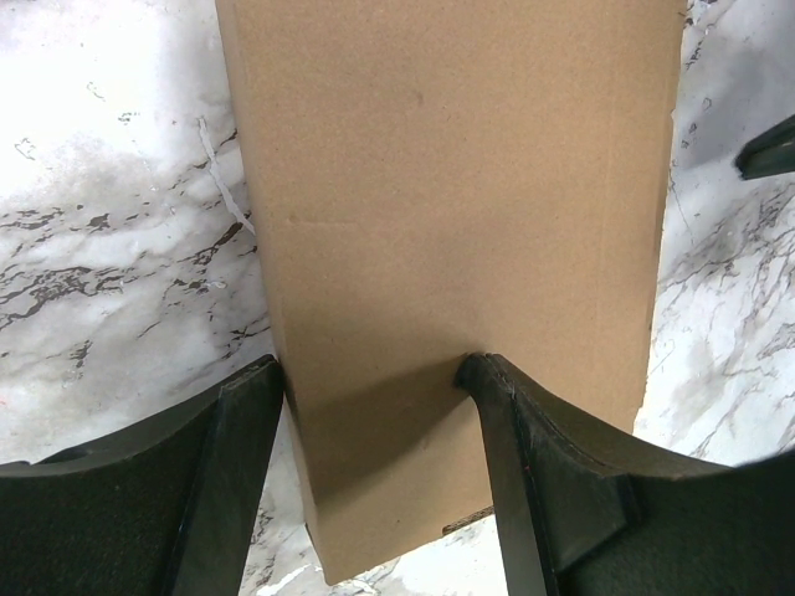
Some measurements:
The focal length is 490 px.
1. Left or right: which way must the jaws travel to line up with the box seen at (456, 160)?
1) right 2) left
1
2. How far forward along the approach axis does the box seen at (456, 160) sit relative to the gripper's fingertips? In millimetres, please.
27 mm.
